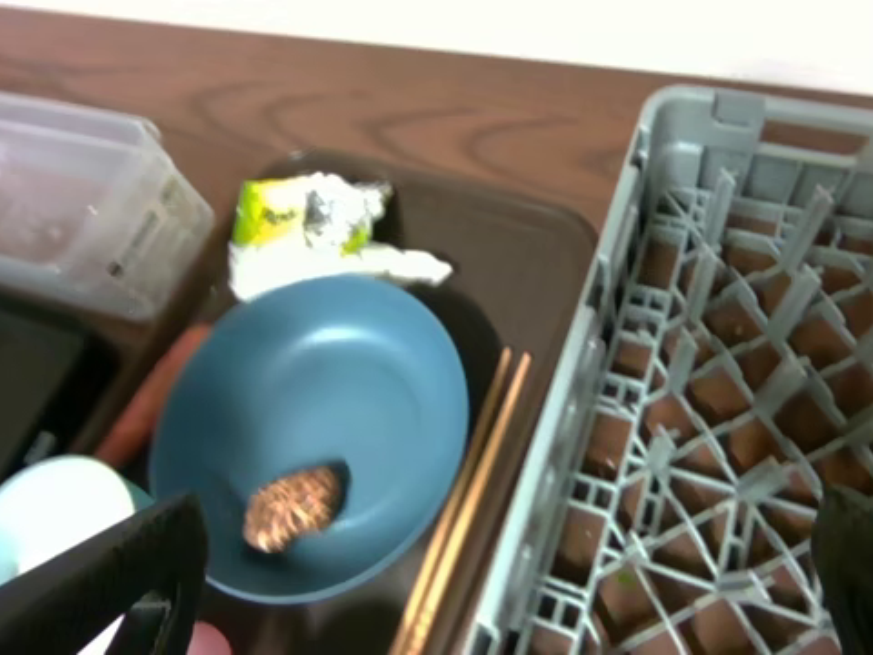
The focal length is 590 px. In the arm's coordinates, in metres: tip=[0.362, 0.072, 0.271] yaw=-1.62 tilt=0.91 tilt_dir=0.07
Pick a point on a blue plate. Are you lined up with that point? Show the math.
Blue plate: pixel (321, 382)
Spot straight below the gripper: (584, 601)
Gap right in the image ≈ -0.179 m
Gap up in the image ≈ 0.139 m
Image right, in the arm's axes = (cos(yaw), sin(yaw)) = (cos(-1.62), sin(-1.62)) = (-0.049, -0.999)
Image up, in the arm's axes = (-sin(yaw), cos(yaw)) = (0.999, -0.049)
Move = gap right * image right + gap up * image up = -0.179 * (-0.049, -0.999) + 0.139 * (0.999, -0.049) = (0.148, 0.172) m
Target = tip + move = (0.362, 0.072) + (0.148, 0.172) = (0.510, 0.244) m
Length of the move = sqrt(0.148^2 + 0.172^2) = 0.227 m
Lined up (within 0.02 m)? 0.227 >= 0.02, so no
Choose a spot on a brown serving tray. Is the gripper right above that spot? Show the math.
Brown serving tray: pixel (517, 242)
Spot straight below the gripper: (584, 601)
Gap right in the image ≈ -0.040 m
Gap up in the image ≈ 0.246 m
Image right, in the arm's axes = (cos(yaw), sin(yaw)) = (cos(-1.62), sin(-1.62)) = (-0.049, -0.999)
Image up, in the arm's axes = (-sin(yaw), cos(yaw)) = (0.999, -0.049)
Move = gap right * image right + gap up * image up = -0.040 * (-0.049, -0.999) + 0.246 * (0.999, -0.049) = (0.248, 0.028) m
Target = tip + move = (0.362, 0.072) + (0.248, 0.028) = (0.610, 0.100) m
Length of the move = sqrt(0.248^2 + 0.028^2) = 0.250 m
Lined up (within 0.02 m)? 0.250 >= 0.02, so no
